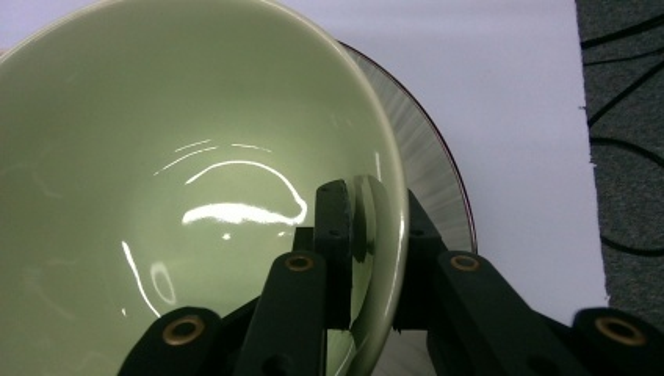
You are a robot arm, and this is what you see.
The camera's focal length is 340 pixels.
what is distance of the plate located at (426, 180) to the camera 112 mm
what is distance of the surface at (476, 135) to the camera 139 mm
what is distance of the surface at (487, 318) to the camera 53 mm
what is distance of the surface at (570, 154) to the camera 132 mm
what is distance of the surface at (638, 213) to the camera 729 mm
